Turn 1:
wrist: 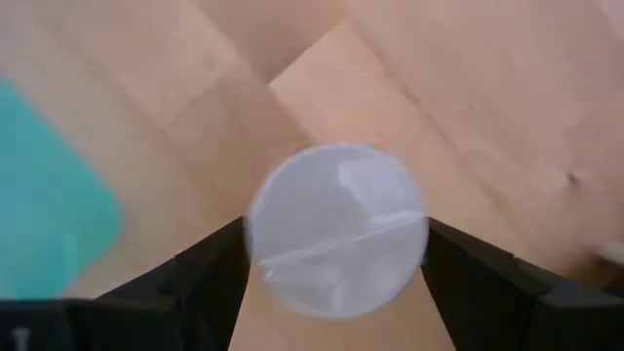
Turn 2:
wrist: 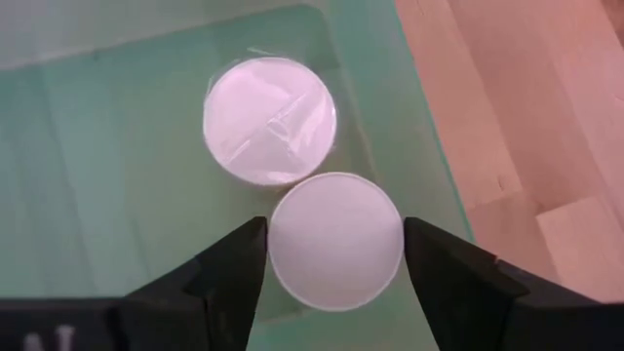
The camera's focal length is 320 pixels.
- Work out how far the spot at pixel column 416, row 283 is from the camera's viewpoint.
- From where the picture was taken, the spot at pixel column 416, row 283 is about 96 millimeters away.
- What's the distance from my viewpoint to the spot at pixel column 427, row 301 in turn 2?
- The estimated depth of the spot at pixel column 427, row 301 in turn 2 from the camera is 89 millimeters.
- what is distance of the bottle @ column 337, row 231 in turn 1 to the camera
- Relative to the camera, the bottle @ column 337, row 231 in turn 1 sits at a depth of 88 millimeters.
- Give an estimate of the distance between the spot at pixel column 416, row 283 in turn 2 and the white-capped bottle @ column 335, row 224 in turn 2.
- Going straight from the spot at pixel column 416, row 283 in turn 2 to the white-capped bottle @ column 335, row 224 in turn 2 covers 30 millimeters.
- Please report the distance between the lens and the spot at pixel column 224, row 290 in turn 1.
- From the lens, the spot at pixel column 224, row 290 in turn 1 is about 76 millimeters away.
